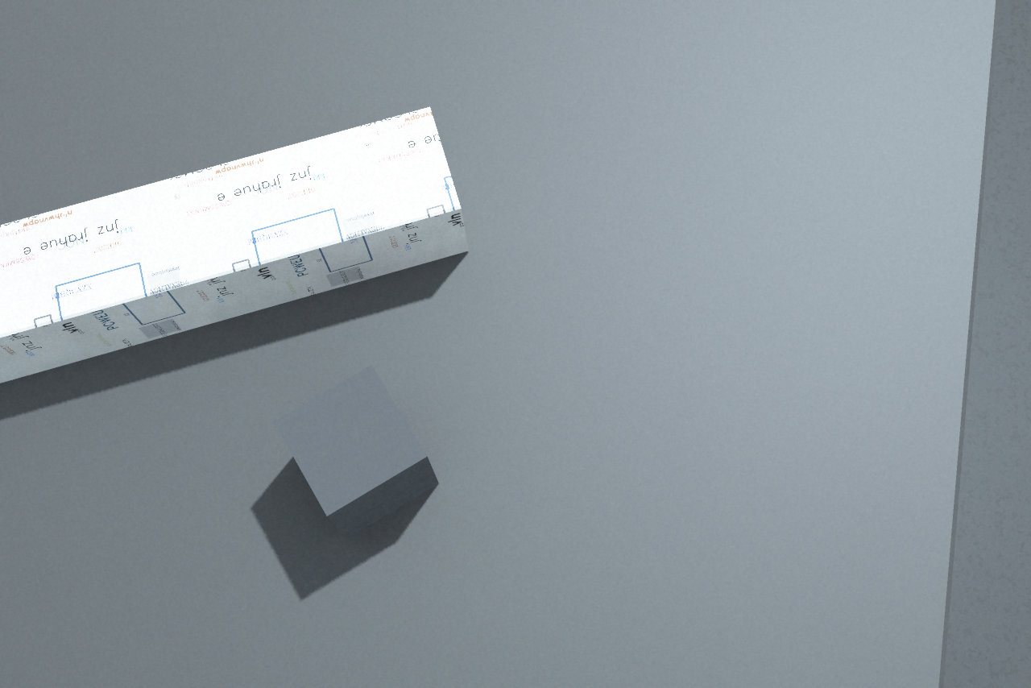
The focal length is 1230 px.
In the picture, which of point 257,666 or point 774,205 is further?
point 774,205

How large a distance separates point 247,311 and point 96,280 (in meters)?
0.055

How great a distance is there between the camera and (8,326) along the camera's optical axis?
0.413 metres

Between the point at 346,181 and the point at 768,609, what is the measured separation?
0.203 meters

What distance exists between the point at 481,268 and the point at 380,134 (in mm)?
61

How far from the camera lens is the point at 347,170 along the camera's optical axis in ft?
1.403

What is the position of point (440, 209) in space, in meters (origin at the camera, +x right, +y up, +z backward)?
(-0.026, 0.046, -0.421)

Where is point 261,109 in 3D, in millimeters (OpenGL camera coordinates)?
(-99, 92, -480)

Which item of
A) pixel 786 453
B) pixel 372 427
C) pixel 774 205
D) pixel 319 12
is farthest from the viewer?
pixel 319 12

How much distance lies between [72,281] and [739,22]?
26.9cm

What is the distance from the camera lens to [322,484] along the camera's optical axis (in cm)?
38.9

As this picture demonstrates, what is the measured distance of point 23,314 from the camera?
41.4cm

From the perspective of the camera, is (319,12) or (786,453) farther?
(319,12)

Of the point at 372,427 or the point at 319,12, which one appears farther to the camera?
the point at 319,12

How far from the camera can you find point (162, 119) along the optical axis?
0.480 metres

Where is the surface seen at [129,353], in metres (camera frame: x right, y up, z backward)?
(-0.141, -0.003, -0.447)

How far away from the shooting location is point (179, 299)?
1.390 ft

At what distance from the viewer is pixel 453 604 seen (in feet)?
1.348

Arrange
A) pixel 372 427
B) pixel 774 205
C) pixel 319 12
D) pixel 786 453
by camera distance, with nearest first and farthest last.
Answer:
pixel 372 427 < pixel 786 453 < pixel 774 205 < pixel 319 12

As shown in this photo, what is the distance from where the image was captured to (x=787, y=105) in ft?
1.543

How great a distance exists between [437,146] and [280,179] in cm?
5.6

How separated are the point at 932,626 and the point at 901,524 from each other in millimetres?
34

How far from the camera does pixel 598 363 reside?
1.437 ft
